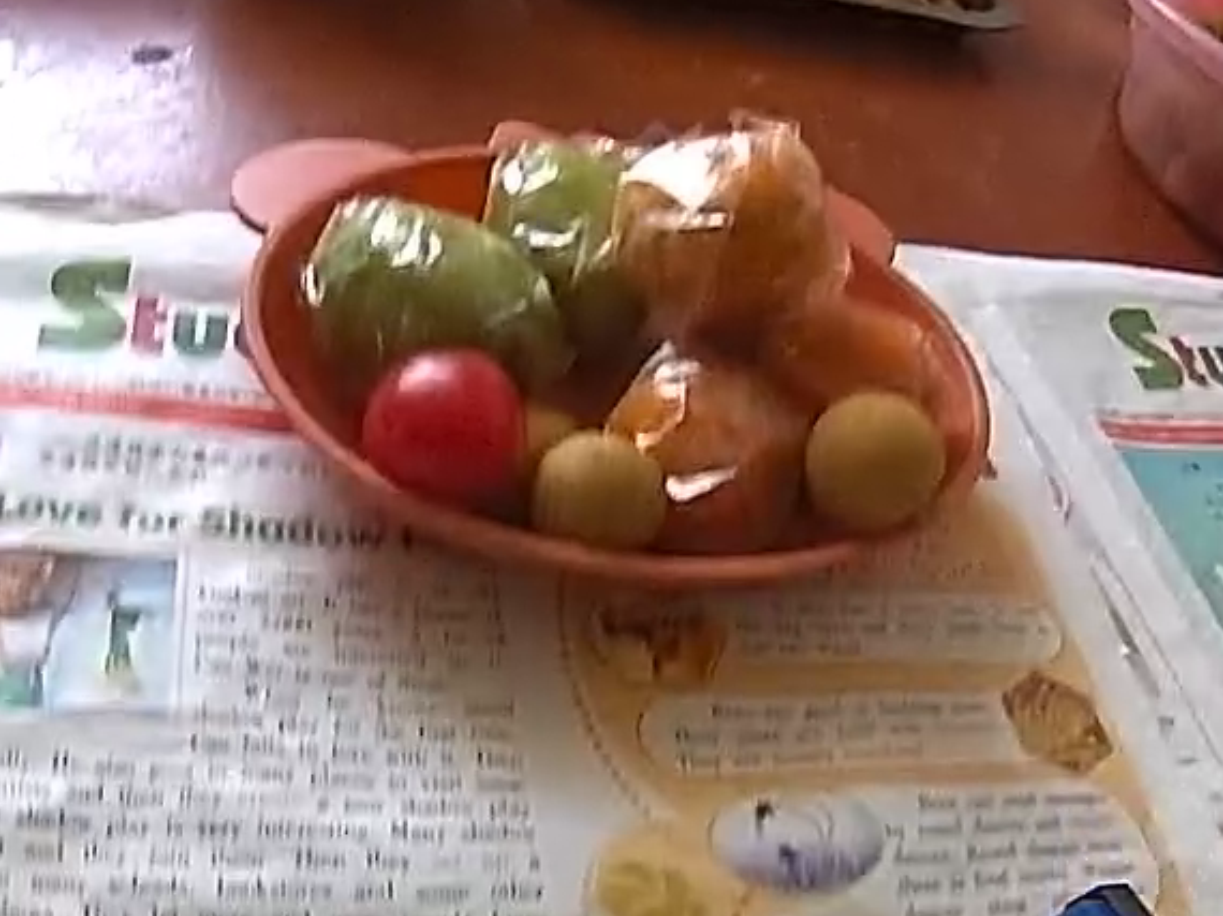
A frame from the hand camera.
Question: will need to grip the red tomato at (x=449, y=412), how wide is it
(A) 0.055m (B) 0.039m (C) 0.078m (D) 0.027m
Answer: D

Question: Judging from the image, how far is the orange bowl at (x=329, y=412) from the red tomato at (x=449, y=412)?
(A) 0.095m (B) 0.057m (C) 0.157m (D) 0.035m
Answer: D

